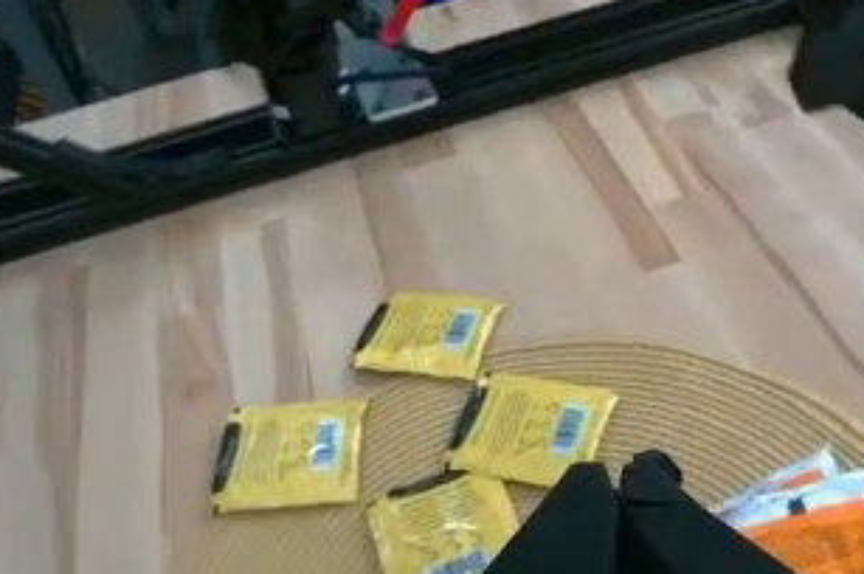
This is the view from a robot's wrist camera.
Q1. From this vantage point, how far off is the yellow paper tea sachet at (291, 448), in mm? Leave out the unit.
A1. 468

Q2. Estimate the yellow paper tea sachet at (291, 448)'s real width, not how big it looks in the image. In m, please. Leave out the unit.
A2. 0.075

